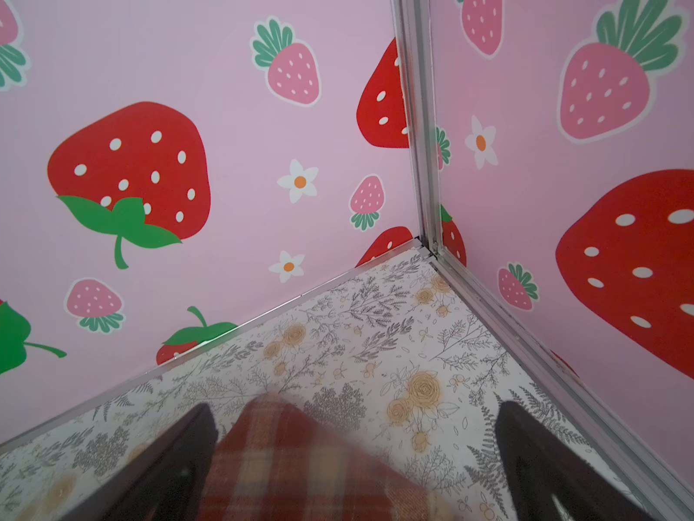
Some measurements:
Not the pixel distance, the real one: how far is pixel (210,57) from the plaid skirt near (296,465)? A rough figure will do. The actual distance between pixel (210,57) and the plaid skirt near (296,465) is close to 45 centimetres.
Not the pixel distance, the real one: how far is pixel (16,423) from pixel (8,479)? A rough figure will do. The actual distance between pixel (16,423) and pixel (8,479) is close to 10 centimetres.
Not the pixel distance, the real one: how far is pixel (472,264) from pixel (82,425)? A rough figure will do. The actual distance between pixel (472,264) and pixel (82,425) is close to 68 centimetres.
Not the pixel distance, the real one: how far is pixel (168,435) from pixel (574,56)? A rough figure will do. The actual distance between pixel (168,435) and pixel (574,56) is close to 34 centimetres.
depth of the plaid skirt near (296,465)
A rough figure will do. The plaid skirt near (296,465) sits 33 centimetres from the camera.
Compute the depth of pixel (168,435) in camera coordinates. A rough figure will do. The distance between the lens and pixel (168,435) is 8 centimetres.
